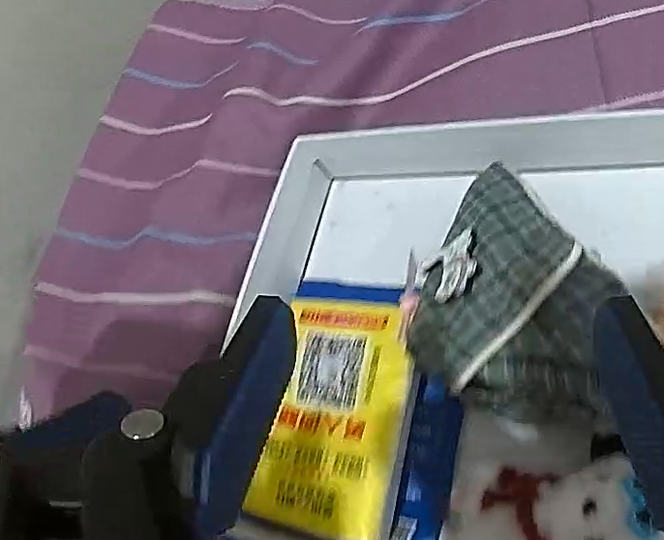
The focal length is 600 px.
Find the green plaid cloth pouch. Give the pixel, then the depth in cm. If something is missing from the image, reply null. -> (511,307), 19 centimeters
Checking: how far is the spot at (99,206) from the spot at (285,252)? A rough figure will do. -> 15 centimeters
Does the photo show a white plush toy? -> yes
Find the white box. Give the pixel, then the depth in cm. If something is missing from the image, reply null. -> (584,137), 23 centimeters
